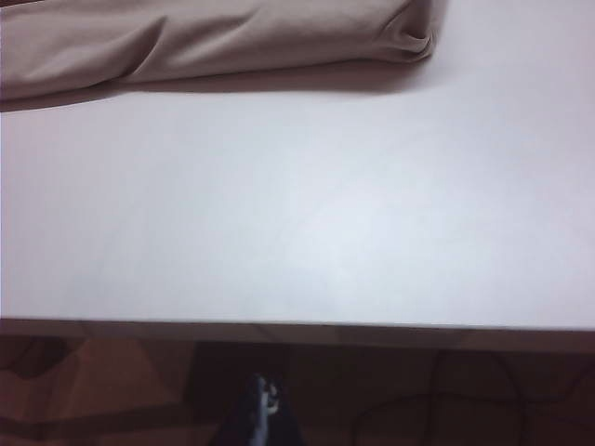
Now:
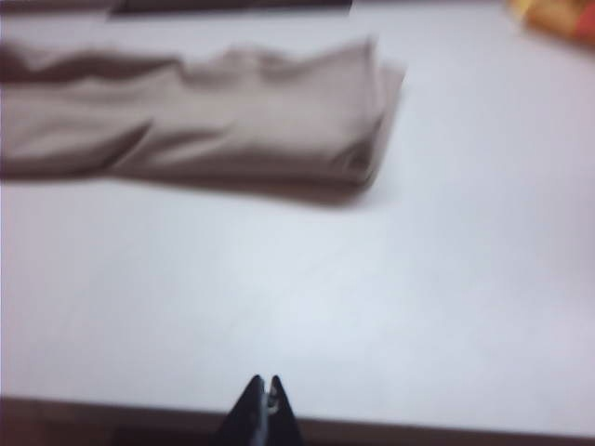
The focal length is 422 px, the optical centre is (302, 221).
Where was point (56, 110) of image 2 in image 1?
[66, 21]
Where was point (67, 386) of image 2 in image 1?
[110, 306]
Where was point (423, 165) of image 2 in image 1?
[493, 28]
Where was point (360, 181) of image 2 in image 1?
[414, 56]
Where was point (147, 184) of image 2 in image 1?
[171, 91]
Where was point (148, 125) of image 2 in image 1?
[162, 23]
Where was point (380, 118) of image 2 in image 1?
out of view
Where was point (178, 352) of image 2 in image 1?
[222, 265]
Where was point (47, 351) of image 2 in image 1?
[87, 272]
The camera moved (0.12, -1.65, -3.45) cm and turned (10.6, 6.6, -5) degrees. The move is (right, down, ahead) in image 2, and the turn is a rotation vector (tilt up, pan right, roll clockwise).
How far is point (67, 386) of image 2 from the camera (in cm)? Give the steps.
Match in image 1: (110, 306)
Lens distortion: small
With the camera's turn undone = (110, 306) rotated by (-10.6, -6.6, 5) degrees = (23, 378)
Parallax in x = 23 - 67 = -44 px
Pixels from centre = 23 - 302 = -279 px
Depth = (focal length * move right - pixels from centre * move ahead) / parallax = (422 * 0.12 - (-279) * (-3.45)) / (-44) = (50.64 - 962.55) / (-44) = -911.91 / (-44) = 20.7 cm
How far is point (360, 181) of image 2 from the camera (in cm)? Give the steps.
Match in image 1: (414, 56)
Lens distortion: small
With the camera's turn undone = (414, 56) rotated by (-10.6, -6.6, 5) degrees = (369, 151)
Parallax in y = 151 - 181 = -30 px
Pixels from centre = 151 - 221 = -70 px
Depth = (focal length * move down - pixels from centre * move ahead) / parallax = (422 * (-1.65) - (-70) * (-3.45)) / (-30) = (-696.3 - 241.5) / (-30) = -937.8 / (-30) = 31.3 cm
